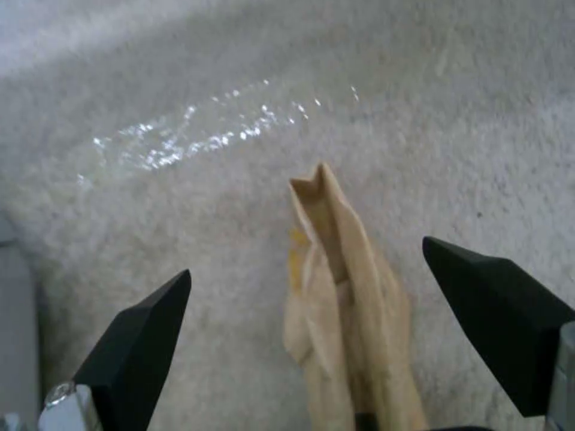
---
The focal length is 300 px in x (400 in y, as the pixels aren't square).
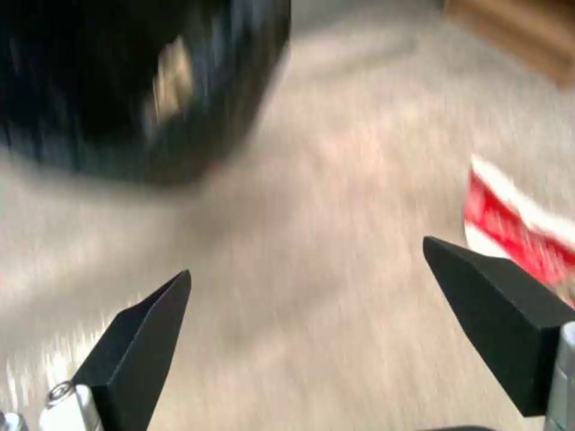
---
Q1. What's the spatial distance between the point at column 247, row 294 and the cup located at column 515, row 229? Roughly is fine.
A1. roughly 373 mm

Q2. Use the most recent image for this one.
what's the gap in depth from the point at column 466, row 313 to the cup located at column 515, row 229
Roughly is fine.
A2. Approximately 298 mm.

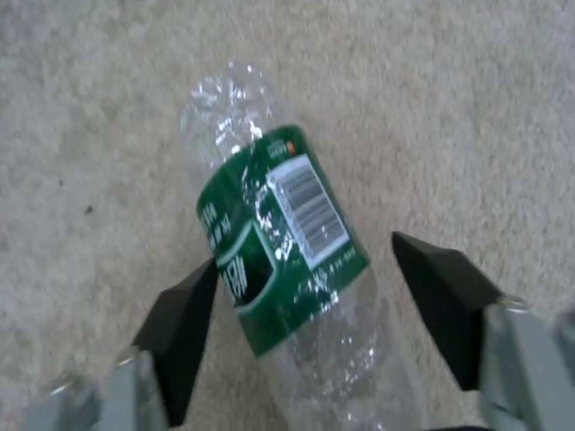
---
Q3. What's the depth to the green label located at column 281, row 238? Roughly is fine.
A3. Roughly 89 mm.

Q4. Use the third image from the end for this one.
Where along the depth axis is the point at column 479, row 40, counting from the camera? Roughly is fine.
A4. I'd estimate 231 mm.

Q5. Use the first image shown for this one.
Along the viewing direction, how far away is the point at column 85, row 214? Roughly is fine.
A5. Its depth is about 222 mm.

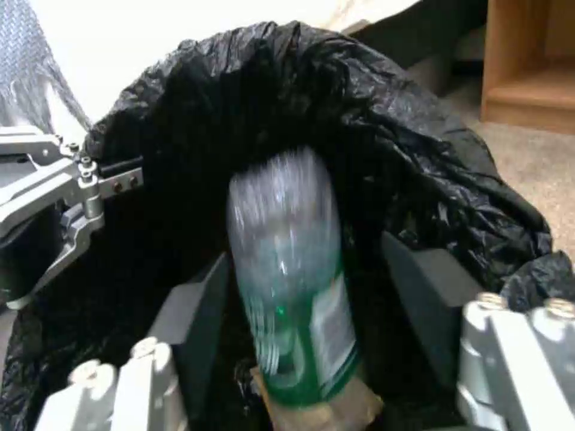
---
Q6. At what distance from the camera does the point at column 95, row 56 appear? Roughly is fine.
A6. It's roughly 419 mm from the lens.

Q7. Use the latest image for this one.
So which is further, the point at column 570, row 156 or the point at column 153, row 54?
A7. The point at column 570, row 156 is more distant.

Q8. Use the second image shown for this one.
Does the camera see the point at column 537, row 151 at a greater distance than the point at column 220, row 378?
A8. yes

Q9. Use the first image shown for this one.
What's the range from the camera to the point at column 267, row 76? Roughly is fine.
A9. Roughly 248 mm from the viewpoint.

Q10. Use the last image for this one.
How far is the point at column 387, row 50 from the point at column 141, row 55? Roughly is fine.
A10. About 551 mm.

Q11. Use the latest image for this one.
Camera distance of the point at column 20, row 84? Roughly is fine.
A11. 384 mm, roughly.

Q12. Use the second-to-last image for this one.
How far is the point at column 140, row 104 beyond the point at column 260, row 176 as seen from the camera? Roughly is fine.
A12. by 66 mm

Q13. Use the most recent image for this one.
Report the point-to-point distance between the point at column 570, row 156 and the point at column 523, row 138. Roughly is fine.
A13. Straight line: 107 mm.

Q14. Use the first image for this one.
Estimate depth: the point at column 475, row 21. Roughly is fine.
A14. 238 mm from the camera.

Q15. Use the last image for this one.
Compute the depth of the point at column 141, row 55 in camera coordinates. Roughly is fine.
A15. Approximately 448 mm.

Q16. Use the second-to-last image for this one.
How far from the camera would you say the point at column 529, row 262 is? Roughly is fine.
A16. Approximately 147 mm.

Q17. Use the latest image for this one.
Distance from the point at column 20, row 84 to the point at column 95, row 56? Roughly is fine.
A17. Straight line: 94 mm.

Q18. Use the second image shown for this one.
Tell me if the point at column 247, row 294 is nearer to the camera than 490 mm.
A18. yes

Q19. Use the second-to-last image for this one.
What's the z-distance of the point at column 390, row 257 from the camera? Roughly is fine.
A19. 146 mm.

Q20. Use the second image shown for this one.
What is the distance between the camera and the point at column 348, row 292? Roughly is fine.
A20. The camera is 397 mm from the point at column 348, row 292.

